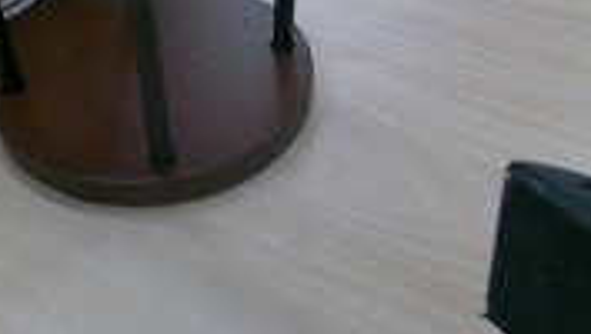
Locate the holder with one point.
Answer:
(161,88)

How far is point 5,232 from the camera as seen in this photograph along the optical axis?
20.0cm

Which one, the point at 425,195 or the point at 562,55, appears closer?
the point at 425,195

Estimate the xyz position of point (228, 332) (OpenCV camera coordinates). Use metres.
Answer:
(-0.017, 0.041, 0.180)

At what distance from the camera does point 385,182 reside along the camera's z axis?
0.715ft

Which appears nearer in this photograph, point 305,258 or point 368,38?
point 305,258

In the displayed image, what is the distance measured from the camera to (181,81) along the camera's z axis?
0.231 meters

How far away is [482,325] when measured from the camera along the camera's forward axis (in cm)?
18.5

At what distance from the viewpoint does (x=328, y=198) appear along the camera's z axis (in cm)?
21.2

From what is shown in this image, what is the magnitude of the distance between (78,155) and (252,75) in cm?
6.2

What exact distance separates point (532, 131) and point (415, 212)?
5.0 cm

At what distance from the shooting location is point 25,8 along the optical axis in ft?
0.856

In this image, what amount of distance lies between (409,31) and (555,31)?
0.048 m

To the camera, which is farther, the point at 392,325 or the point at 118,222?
the point at 118,222

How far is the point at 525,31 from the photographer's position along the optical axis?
0.270 metres

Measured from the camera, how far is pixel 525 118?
0.781 ft

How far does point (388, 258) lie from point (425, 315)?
1.9 centimetres

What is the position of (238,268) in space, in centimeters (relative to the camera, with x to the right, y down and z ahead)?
(-1.5, 2.7, 19.4)
